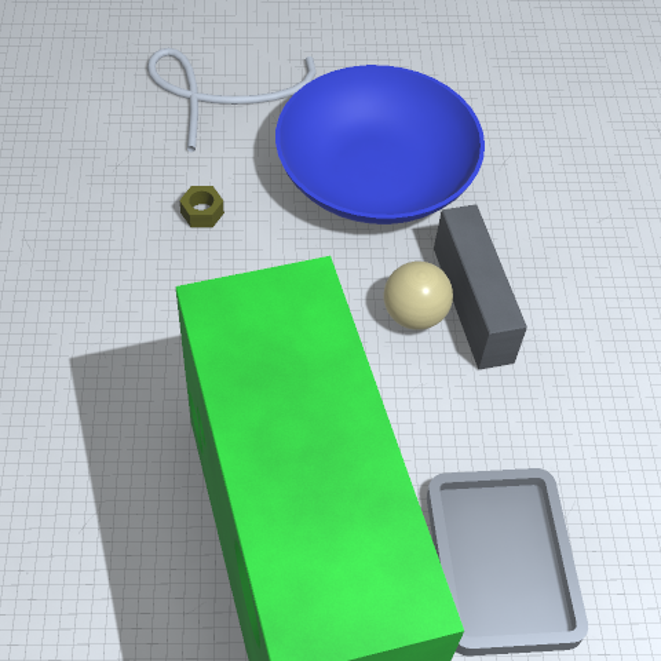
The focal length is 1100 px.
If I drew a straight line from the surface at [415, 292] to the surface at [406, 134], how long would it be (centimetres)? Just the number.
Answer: 16.8
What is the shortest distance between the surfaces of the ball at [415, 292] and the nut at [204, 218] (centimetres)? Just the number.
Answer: 12.7
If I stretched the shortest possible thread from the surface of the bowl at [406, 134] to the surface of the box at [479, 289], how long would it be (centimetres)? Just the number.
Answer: 0.6
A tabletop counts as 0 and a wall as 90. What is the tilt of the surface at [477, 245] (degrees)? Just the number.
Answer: 0
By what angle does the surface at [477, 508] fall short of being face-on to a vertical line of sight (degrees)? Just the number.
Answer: 0
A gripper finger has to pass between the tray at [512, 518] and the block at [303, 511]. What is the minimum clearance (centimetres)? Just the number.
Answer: 2.6
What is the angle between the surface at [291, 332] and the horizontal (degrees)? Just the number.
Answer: 0
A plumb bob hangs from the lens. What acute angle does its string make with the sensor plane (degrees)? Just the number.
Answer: 56
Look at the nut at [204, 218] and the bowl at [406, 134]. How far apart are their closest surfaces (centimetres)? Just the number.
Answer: 4.6
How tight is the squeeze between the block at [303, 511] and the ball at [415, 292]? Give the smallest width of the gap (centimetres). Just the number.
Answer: 6.4
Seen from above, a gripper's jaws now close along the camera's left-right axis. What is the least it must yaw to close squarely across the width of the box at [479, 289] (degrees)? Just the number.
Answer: 18
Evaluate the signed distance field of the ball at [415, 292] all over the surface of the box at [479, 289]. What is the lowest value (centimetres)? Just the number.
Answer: 0.6
